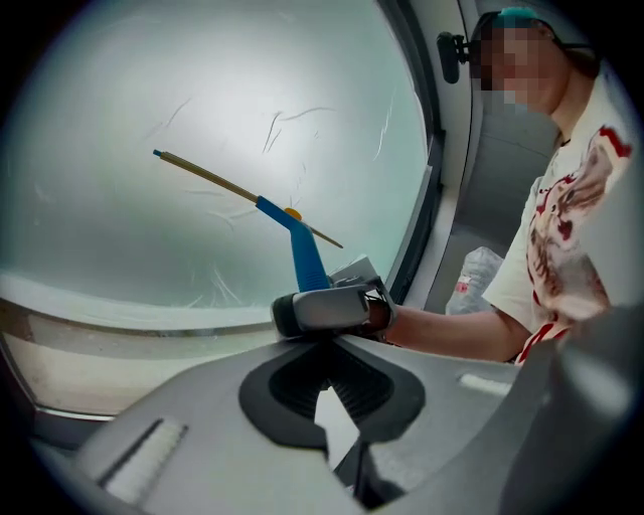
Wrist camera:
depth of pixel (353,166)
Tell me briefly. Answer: In this image, the depth of pixel (353,166) is roughly 38.1 cm.
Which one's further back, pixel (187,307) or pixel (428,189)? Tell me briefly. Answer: Seen from the camera, of pixel (187,307) and pixel (428,189) the further one is pixel (428,189).
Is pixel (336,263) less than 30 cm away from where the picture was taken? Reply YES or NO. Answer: NO
